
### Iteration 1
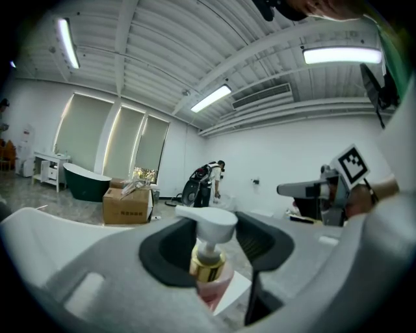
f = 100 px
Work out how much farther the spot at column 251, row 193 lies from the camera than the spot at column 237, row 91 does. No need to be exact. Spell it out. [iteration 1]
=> Sixty-three centimetres

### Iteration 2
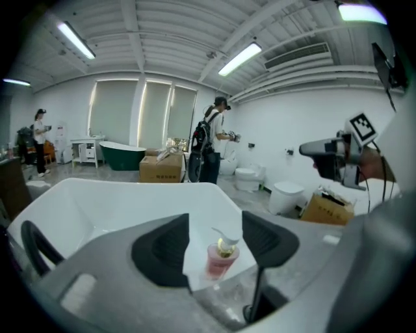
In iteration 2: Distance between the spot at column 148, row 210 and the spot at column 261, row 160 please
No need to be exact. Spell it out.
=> Two hundred fifty-eight centimetres
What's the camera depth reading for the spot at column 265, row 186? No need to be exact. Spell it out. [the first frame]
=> One hundred ninety-nine centimetres
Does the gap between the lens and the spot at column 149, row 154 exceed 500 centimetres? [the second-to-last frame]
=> No
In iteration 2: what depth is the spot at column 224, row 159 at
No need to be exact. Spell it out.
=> Three hundred two centimetres
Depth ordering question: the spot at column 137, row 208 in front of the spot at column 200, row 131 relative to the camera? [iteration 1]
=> Yes
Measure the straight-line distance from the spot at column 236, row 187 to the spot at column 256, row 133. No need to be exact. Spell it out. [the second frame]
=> One hundred sixty-two centimetres
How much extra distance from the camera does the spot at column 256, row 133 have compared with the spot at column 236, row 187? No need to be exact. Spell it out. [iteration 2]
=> Forty centimetres
